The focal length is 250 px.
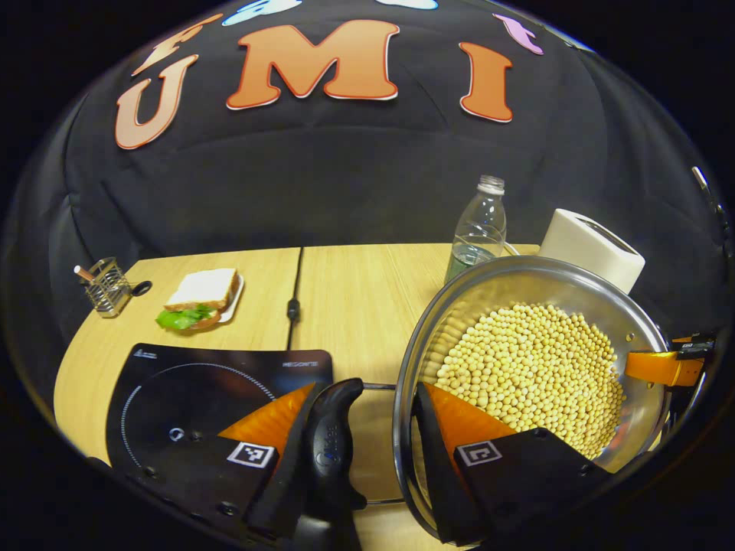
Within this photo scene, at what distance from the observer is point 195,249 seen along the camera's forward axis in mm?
501

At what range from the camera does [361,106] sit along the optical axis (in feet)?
1.148

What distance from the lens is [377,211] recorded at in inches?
20.48

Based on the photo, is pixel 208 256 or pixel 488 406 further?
pixel 208 256

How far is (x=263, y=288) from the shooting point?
406 millimetres

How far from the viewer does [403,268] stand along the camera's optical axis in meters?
0.482

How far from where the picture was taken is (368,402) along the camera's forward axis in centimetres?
23.4

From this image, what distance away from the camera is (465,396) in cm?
15.3

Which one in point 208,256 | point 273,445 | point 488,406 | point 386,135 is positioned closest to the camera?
point 273,445

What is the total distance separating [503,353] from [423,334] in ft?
0.323

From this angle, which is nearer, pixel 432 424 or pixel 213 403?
pixel 432 424

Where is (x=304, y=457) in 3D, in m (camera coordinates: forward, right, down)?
(0.068, -0.024, 0.080)

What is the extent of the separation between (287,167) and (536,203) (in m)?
0.654

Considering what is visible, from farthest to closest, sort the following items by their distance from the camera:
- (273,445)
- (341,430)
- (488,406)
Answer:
1. (488,406)
2. (341,430)
3. (273,445)

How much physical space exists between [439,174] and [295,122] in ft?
1.031

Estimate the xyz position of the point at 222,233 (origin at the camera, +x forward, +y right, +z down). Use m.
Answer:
(0.488, -0.334, -0.111)

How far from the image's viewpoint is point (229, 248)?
52.5 centimetres

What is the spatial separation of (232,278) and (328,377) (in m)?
0.265

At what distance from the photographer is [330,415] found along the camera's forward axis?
97 millimetres

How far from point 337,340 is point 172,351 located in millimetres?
226

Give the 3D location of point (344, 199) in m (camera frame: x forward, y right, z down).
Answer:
(0.484, -0.046, -0.179)

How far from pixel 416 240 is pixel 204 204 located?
20.26 inches

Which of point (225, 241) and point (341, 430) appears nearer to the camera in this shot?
point (341, 430)
